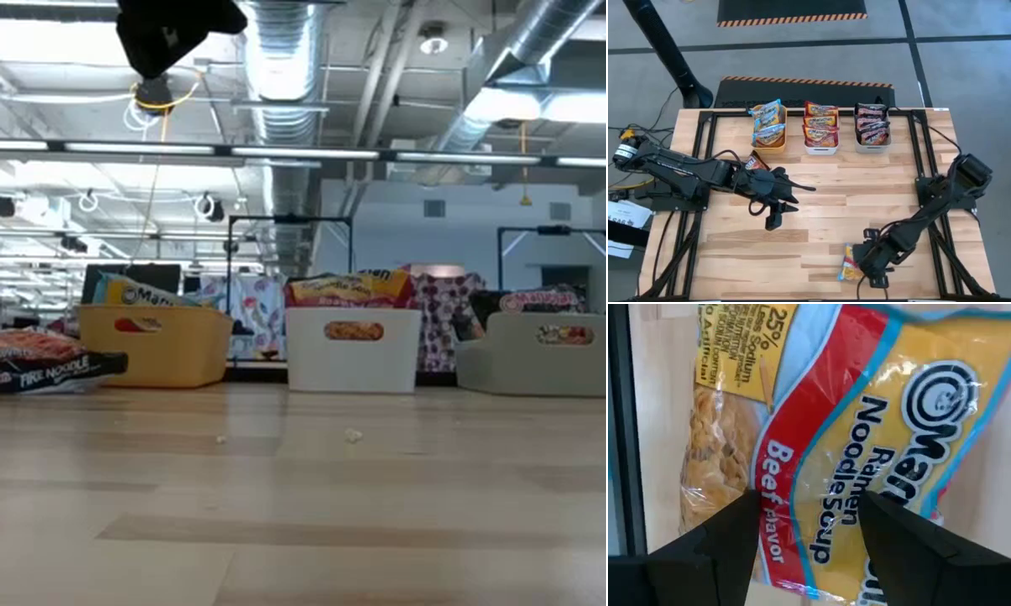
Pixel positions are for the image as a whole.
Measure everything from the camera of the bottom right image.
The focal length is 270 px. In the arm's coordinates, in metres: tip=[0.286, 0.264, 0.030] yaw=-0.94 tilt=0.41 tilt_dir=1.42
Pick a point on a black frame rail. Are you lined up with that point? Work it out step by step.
Black frame rail: at (619, 430)
Going straight down, the gripper lands at: (811, 502)
Offset right in the image ≈ -0.126 m
Offset up in the image ≈ 0.030 m
Image right, in the arm's axes = (cos(yaw), sin(yaw)) = (cos(-0.94), sin(-0.94)) = (0.590, -0.808)
Image up, in the arm's axes = (-sin(yaw), cos(yaw)) = (0.808, 0.590)
Move = offset right * image right + offset up * image up = -0.126 * (0.590, -0.808) + 0.030 * (0.808, 0.590) = (-0.050, 0.120) m
New position = tip + move = (0.286, 0.264) + (-0.050, 0.120) = (0.236, 0.384) m
Distance to move = sqrt((-0.050)^2 + 0.120^2) = 0.130 m
Lined up (within 0.02 m)? 0.130 >= 0.02, so no
